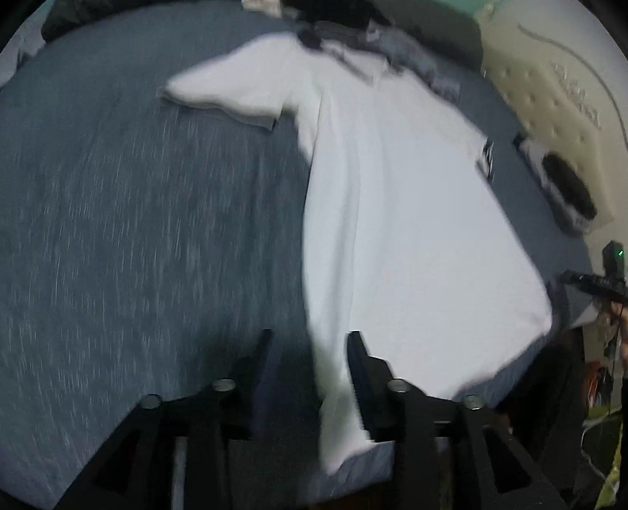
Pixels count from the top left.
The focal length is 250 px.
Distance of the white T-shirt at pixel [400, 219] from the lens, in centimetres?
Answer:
28.5
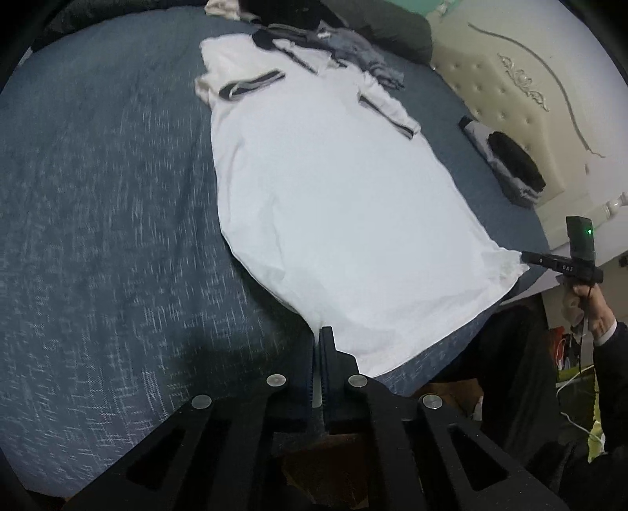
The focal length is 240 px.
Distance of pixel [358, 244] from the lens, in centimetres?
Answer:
26.6
